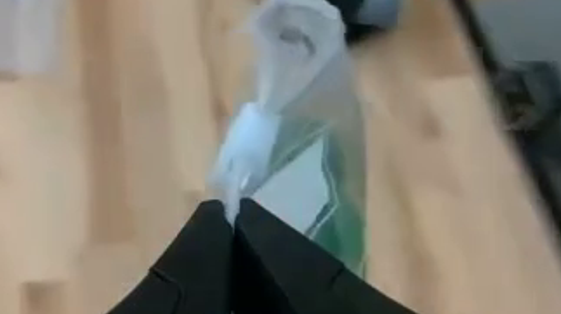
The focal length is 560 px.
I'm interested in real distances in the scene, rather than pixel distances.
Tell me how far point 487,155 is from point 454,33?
0.406ft

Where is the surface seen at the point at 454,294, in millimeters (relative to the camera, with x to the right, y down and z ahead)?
(127, 102, 456)

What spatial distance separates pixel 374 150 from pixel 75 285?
0.267 meters

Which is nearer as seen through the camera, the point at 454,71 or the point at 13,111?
the point at 13,111

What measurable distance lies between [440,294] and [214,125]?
21.9 cm

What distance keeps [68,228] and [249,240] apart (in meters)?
0.378

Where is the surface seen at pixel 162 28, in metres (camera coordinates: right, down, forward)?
(-0.111, -0.120, 0.513)

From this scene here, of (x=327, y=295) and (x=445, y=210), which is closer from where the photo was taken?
(x=327, y=295)

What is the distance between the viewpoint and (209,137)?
476mm

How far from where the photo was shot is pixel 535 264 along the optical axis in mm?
475

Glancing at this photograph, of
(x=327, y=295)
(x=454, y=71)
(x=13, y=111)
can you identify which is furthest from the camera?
(x=454, y=71)

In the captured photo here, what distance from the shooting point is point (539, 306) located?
462 millimetres

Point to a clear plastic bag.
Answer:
(282, 71)

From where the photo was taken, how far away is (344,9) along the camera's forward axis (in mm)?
498

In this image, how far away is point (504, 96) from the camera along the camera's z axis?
1.675 ft

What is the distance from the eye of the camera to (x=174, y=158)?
0.463 m

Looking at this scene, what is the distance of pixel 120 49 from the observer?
1.629ft

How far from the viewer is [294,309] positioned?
0.221ft
